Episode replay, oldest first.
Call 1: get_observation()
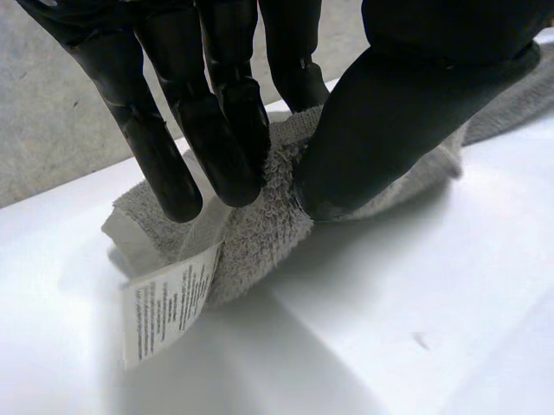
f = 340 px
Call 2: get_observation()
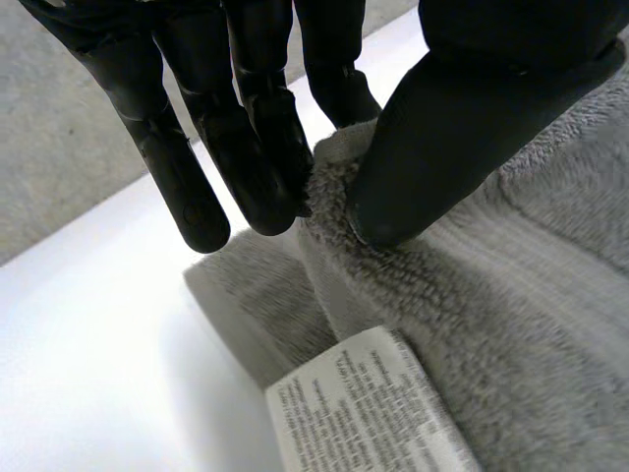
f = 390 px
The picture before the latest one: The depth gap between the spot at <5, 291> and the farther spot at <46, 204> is 163 mm.
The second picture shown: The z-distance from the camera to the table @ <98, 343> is 299 mm.
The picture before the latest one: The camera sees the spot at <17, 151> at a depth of 473 mm.
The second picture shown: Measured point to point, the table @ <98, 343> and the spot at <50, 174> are 345 mm apart.
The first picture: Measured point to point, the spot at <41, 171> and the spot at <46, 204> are 79 mm apart.
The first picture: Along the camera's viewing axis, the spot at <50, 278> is 287 mm out.
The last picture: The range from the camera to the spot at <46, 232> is 538 mm.
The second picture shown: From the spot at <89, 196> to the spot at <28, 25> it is 222 mm.
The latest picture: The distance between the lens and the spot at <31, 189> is 518 mm.
